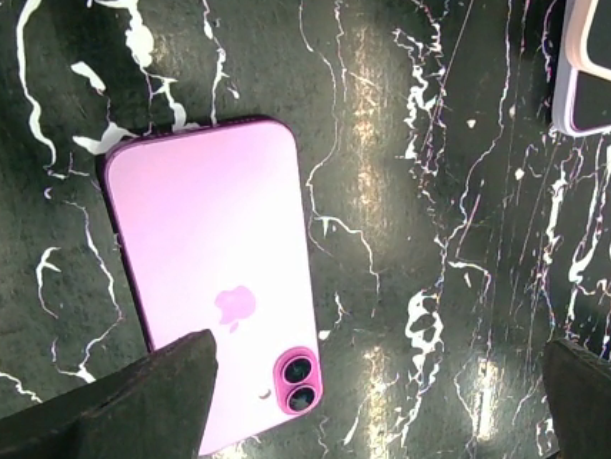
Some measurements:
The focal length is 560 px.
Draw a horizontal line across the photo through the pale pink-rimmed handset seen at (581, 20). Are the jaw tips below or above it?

The jaw tips appear below the pale pink-rimmed handset seen at (581, 20) in the photo.

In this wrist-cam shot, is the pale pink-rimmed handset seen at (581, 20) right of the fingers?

Yes

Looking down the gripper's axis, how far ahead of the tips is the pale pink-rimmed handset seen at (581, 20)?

Close to 16.9 centimetres.

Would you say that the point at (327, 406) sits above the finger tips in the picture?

No.

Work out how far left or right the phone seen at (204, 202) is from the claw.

Roughly 6.8 centimetres left.

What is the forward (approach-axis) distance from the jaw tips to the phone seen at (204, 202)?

Roughly 7.4 centimetres.

